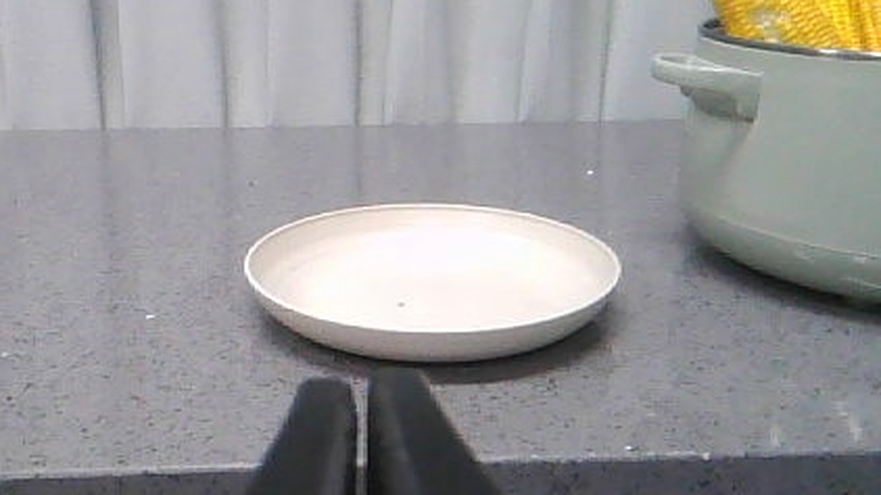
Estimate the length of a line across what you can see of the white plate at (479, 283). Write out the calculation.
True size ≈ 18.8 cm
Opposite edges: (251, 283), (616, 283)
Apparent size = 616 − 251 = 365 px
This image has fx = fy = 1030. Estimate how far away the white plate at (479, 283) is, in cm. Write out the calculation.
Depth = focal length × true size / apparent size = 1030 × 18.8 / 365 = 53.1 cm
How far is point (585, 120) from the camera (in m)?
1.029
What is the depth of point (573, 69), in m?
1.019
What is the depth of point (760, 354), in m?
0.493
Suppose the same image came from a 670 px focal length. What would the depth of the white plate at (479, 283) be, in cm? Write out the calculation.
Depth = focal length × true size / apparent size = 670 × 18.8 / 365 = 34.5 cm
